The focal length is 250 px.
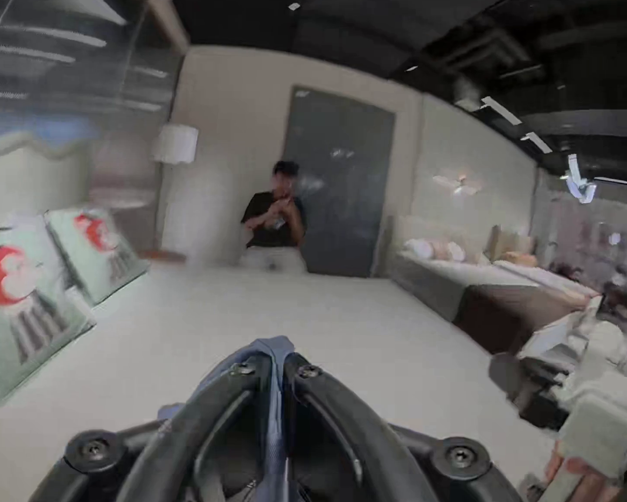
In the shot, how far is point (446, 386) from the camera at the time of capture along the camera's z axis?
606mm

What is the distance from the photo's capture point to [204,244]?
2.730 metres

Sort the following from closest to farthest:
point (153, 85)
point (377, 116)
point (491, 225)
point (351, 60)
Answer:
1. point (153, 85)
2. point (351, 60)
3. point (377, 116)
4. point (491, 225)

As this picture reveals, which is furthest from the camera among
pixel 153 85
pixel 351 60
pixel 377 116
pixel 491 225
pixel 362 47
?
pixel 491 225

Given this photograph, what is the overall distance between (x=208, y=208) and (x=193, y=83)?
159.8 centimetres

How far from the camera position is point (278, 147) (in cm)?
273.7

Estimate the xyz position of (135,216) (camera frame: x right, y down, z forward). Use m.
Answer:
(-1.638, -0.327, 1.877)

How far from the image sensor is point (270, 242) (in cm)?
179.8

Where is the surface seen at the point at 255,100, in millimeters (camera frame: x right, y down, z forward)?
(-642, -1791, 2537)

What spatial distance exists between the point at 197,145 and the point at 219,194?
65.3cm

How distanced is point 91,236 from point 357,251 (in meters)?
2.991

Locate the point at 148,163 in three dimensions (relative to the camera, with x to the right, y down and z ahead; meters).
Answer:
(-1.636, -0.892, 2.012)

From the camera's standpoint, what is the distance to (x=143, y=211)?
2.035 metres

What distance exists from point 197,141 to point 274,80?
120.0cm

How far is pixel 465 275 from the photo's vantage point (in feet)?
7.426

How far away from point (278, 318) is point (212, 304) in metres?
0.264

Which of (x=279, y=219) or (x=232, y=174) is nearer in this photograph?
(x=279, y=219)

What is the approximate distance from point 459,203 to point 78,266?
173.14 inches

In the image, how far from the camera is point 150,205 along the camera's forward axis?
7.266 feet

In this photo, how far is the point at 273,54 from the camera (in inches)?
95.73

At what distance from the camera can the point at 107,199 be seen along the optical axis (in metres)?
1.358

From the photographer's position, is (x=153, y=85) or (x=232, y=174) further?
(x=232, y=174)

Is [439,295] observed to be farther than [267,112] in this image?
No
